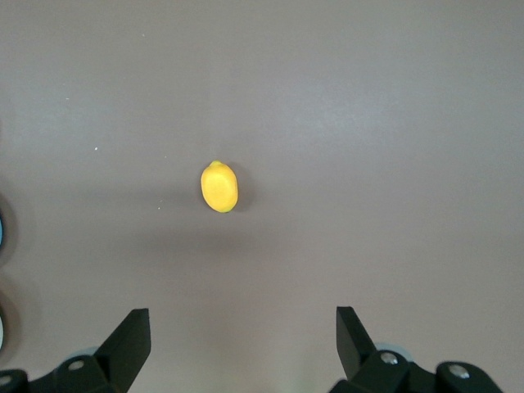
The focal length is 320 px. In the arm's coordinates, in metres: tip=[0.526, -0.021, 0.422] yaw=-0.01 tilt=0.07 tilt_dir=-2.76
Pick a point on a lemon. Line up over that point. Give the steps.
Lemon: at (219, 179)
Spot straight below the gripper: (270, 197)
Gap right in the image ~ -0.084 m
Gap up in the image ~ 0.037 m
Image right, in the arm's axes = (cos(yaw), sin(yaw)) = (cos(-0.01), sin(-0.01)) = (1.000, -0.010)
Image up, in the arm's axes = (-sin(yaw), cos(yaw)) = (0.010, 1.000)
Move = gap right * image right + gap up * image up = -0.084 * (1.000, -0.010) + 0.037 * (0.010, 1.000) = (-0.084, 0.038) m
Goal = tip + move = (0.526, -0.021) + (-0.084, 0.038) = (0.442, 0.017) m
Distance to move = sqrt((-0.084)**2 + 0.038**2) = 0.092 m
Already lined up (within 0.02 m)? 0.092 >= 0.02, so no
